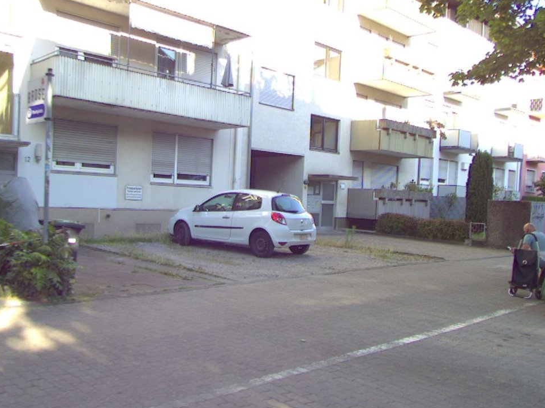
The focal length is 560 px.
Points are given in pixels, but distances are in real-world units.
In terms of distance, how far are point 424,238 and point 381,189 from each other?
3.22 meters

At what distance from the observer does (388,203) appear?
2395 centimetres

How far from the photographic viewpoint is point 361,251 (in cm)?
1498

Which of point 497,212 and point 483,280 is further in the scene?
point 497,212

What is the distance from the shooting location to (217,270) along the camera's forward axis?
9859mm

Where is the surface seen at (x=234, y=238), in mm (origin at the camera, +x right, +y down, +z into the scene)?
(-915, 777, 13328)

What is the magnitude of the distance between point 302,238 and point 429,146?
1514 cm

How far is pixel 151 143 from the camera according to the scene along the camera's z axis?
53.9 ft

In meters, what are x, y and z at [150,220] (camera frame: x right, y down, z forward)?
(-3.66, 0.48, 16.55)

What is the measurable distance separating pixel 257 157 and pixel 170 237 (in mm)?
9286

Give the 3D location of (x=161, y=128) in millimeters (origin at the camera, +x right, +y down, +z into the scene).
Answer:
(-3367, -2196, 16727)

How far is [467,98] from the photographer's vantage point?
32.8 metres

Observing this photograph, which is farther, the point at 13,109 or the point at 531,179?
the point at 531,179

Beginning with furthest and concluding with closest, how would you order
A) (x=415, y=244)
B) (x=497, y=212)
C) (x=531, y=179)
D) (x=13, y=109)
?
(x=531, y=179)
(x=497, y=212)
(x=415, y=244)
(x=13, y=109)

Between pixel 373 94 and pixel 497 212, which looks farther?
pixel 373 94

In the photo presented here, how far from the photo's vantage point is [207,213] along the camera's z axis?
13.8m

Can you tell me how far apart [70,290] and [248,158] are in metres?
12.9

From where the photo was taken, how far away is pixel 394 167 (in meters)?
27.4

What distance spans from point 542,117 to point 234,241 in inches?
1354

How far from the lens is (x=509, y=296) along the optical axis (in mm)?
9361

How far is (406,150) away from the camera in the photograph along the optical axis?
85.4 feet

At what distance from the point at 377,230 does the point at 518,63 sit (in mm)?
12296

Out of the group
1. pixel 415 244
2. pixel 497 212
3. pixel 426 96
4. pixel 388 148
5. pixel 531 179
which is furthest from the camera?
pixel 531 179
